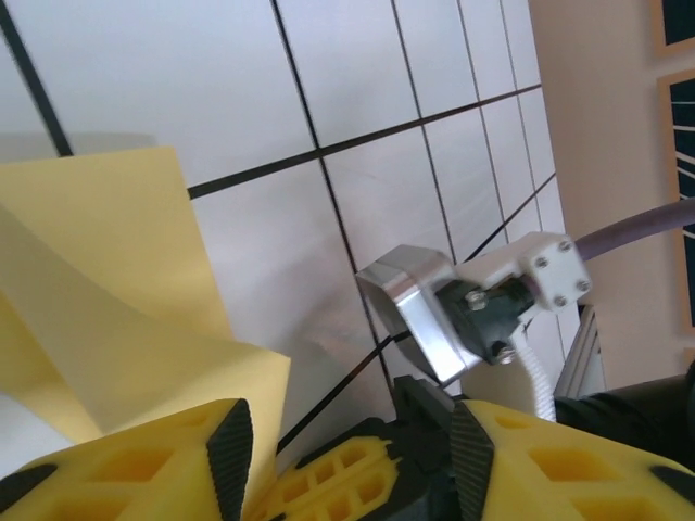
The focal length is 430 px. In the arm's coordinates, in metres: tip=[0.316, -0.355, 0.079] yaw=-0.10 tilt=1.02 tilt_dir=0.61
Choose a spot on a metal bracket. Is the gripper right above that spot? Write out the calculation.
Metal bracket: pixel (418, 309)
Where the gripper would land: (189, 388)
Error right in the picture ≈ 0.042 m
Error up in the picture ≈ 0.024 m
Picture right, in the arm's axes = (cos(yaw), sin(yaw)) = (cos(-0.10), sin(-0.10)) = (0.995, -0.100)
Picture up, in the arm's axes = (-sin(yaw), cos(yaw)) = (0.100, 0.995)
Move = error right * picture right + error up * picture up = 0.042 * (0.995, -0.100) + 0.024 * (0.100, 0.995) = (0.044, 0.020) m
New position = tip + move = (0.316, -0.355) + (0.044, 0.020) = (0.360, -0.335) m
Distance to move = sqrt(0.044^2 + 0.020^2) = 0.048 m
Lined up (within 0.02 m)? 0.048 >= 0.02, so no
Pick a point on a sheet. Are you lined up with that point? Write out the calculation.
Sheet: pixel (130, 293)
Where the gripper would land: (189, 388)
Error right in the picture ≈ -0.020 m
Error up in the picture ≈ 0.029 m
Picture right, in the arm's axes = (cos(yaw), sin(yaw)) = (cos(-0.10), sin(-0.10)) = (0.995, -0.100)
Picture up, in the arm's axes = (-sin(yaw), cos(yaw)) = (0.100, 0.995)
Move = error right * picture right + error up * picture up = -0.020 * (0.995, -0.100) + 0.029 * (0.100, 0.995) = (-0.017, 0.031) m
New position = tip + move = (0.316, -0.355) + (-0.017, 0.031) = (0.299, -0.324) m
Distance to move = sqrt((-0.017)^2 + 0.031^2) = 0.035 m
Lined up (within 0.02 m)? 0.035 >= 0.02, so no
